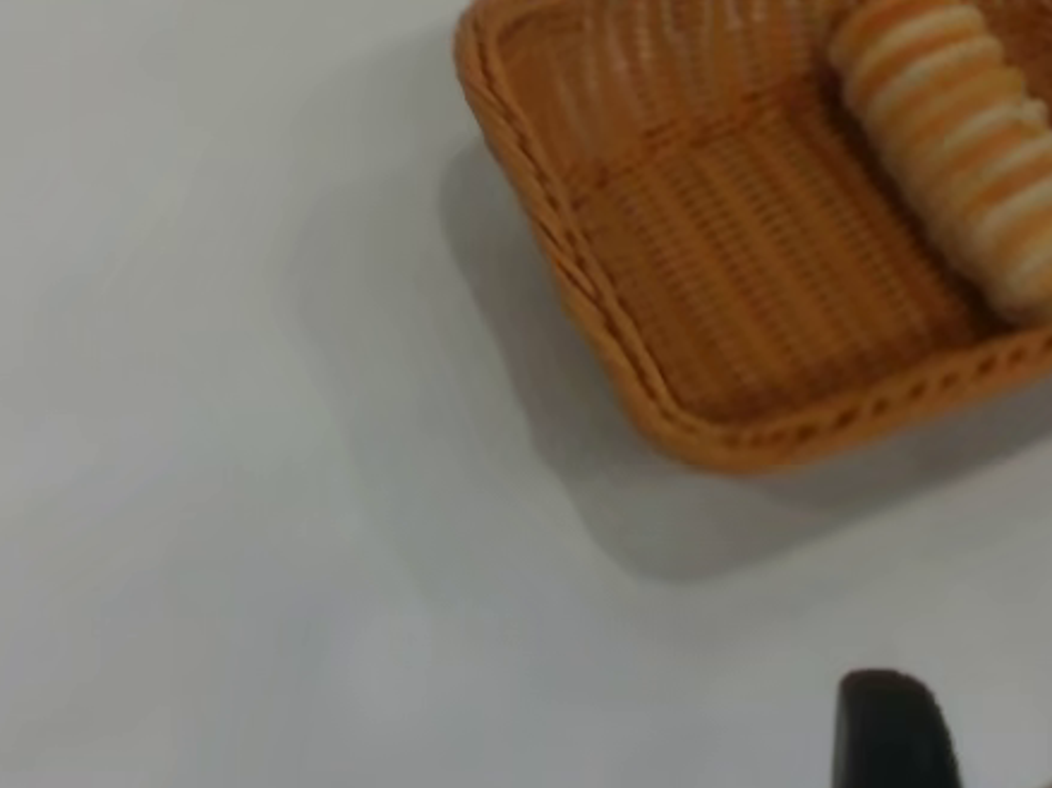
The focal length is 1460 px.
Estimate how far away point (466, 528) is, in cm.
50.0
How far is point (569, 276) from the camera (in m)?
0.452
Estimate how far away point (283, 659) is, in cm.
47.1
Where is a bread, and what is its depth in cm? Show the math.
Pixel: (983, 180)
Endpoints: (906, 205), (1038, 101)
Span in pixels = √((1038 - 906)² + (205 - 101)²) = 168 px
Real span ≈ 5.8 cm
Distance from the camera = focal length × real span / span in pixels = 1460 × 5.8 / 168 = 50.4 cm
